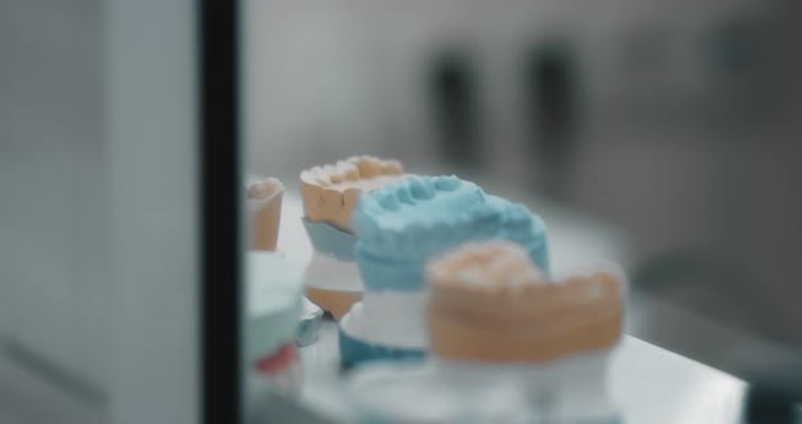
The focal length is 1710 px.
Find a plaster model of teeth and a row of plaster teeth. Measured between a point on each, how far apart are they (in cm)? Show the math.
Plaster model of teeth: at (408, 250), depth ≈ 57.2 cm
Row of plaster teeth: at (521, 275), depth ≈ 53.8 cm
Difference across the image ≈ 3.6 cm
Depth difference = 57.2 − 53.8 = 3.4 cm
Total distance = √(difference across the image² + depth difference²) = √(3.6² + 3.4²) = 5.0 cm
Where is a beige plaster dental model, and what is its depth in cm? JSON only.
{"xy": [518, 307], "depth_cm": 52.4}
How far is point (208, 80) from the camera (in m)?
0.53
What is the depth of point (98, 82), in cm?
52.9
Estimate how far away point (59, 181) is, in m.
0.56
